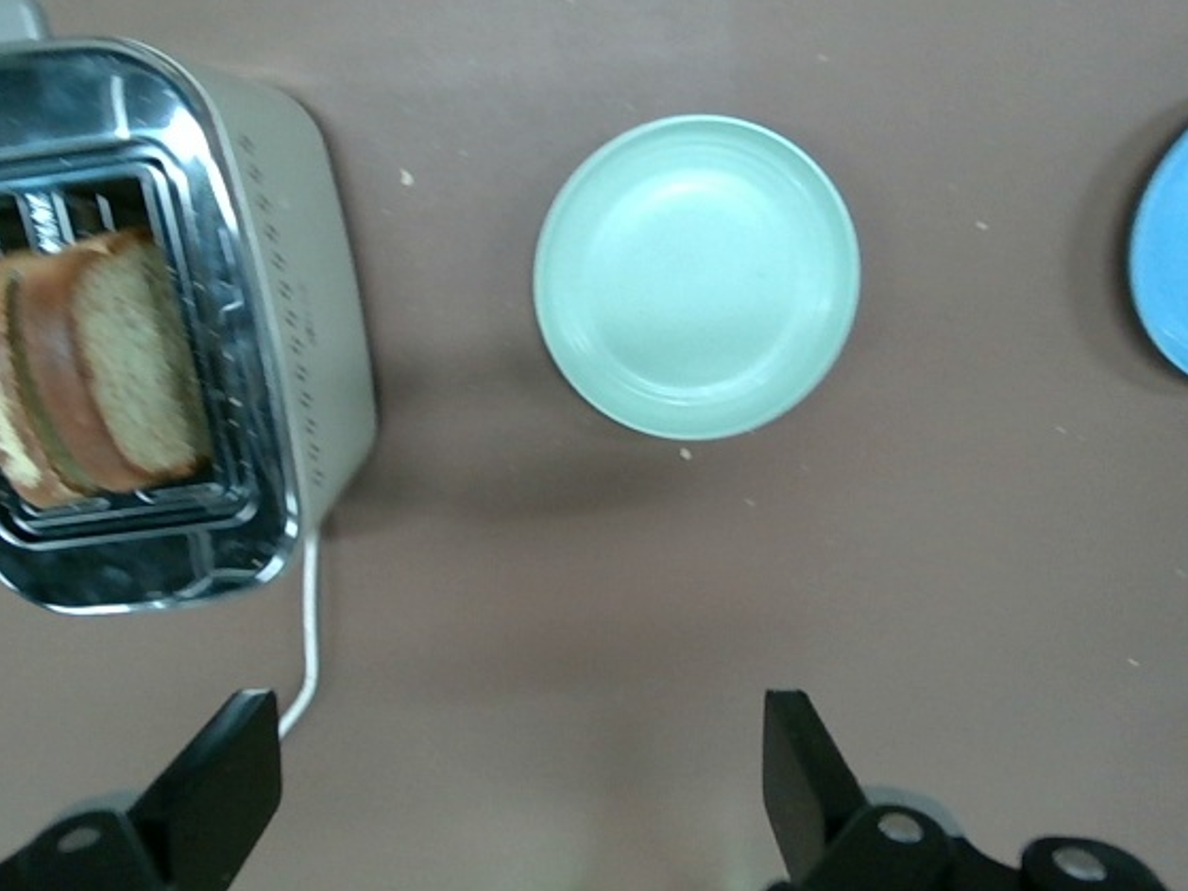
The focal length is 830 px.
> To push the toaster aside, should the gripper travel along the left or right part of the frame?
left
> To set a sponge in the same half of the image as the toaster, should the robot put it in the right or left half?
left
